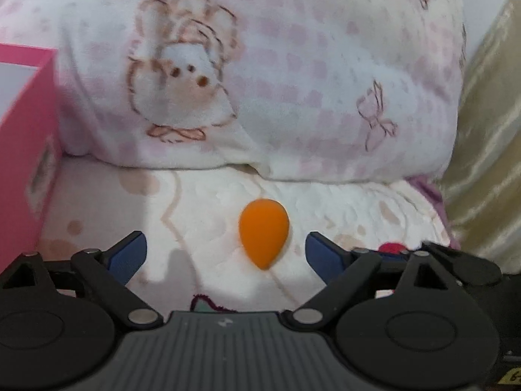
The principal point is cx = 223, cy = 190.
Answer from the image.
If the camera's axes are x forward, y right, z down, what are the coordinates of the orange egg-shaped sponge relative to the camera, in cm?
Answer:
[18.7, 2.8, 3.2]
